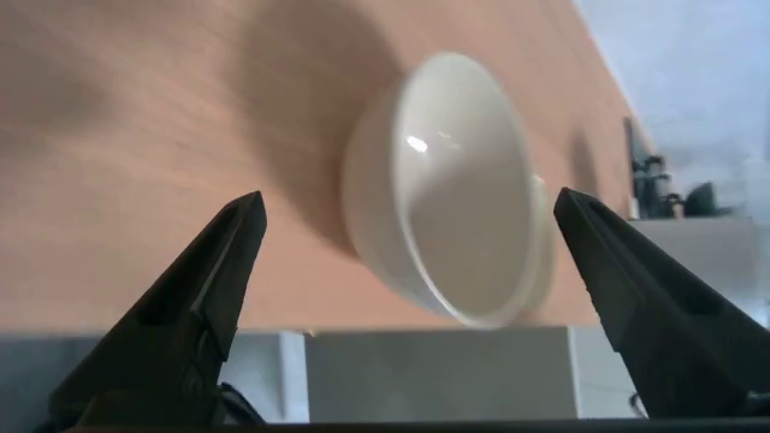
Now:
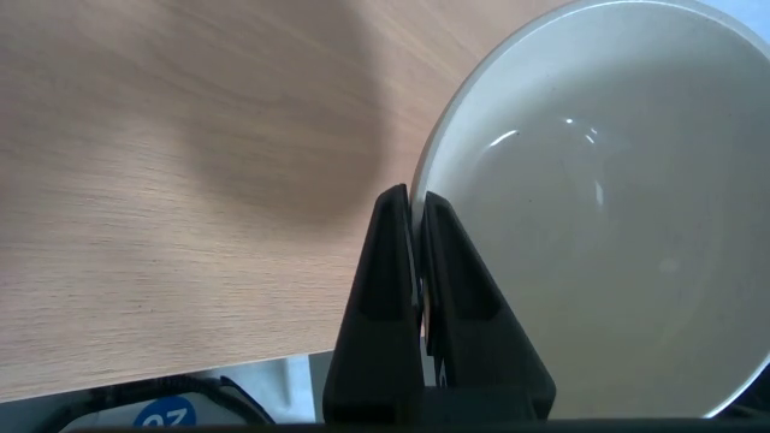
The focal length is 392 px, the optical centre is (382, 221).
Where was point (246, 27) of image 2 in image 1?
[294, 70]
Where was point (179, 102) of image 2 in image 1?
[248, 125]
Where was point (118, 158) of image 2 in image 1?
[209, 162]
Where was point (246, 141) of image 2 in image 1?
[290, 154]
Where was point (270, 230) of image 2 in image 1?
[304, 222]
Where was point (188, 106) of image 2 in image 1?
[253, 127]
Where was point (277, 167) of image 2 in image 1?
[311, 175]
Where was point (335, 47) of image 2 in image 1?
[357, 85]
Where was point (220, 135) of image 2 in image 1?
[274, 149]
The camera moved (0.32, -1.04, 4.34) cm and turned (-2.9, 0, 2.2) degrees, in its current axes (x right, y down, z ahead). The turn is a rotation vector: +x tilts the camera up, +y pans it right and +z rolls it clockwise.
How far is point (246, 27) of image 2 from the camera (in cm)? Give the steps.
In image 1: (294, 70)
Lens distortion: small
With the camera's turn undone = (294, 70) rotated by (2.9, 0, -2.2) degrees = (286, 50)
Disparity in x = 286 - 246 = 40 px
Pixels from centre = 286 - 382 = -96 px
Depth = (focal length * move right - pixels from centre * move ahead) / disparity = (392 * 0.32 - (-96) * 4.34) / 40 = (125.44 - (-416.64)) / 40 = 542.08 / 40 = 13.6 cm
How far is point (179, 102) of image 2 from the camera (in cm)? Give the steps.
In image 1: (248, 125)
Lens distortion: small
With the camera's turn undone = (248, 125) rotated by (2.9, 0, -2.2) degrees = (242, 109)
Disparity in x = 242 - 179 = 63 px
Pixels from centre = 242 - 382 = -140 px
Depth = (focal length * move right - pixels from centre * move ahead) / disparity = (392 * 0.32 - (-140) * 4.34) / 63 = (125.44 - (-607.6)) / 63 = 733.04 / 63 = 11.6 cm
